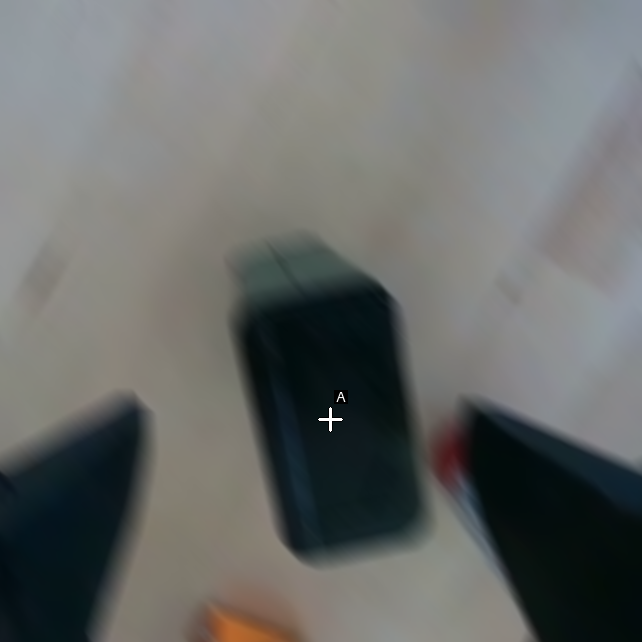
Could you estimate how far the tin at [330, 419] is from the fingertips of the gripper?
0.7 cm.
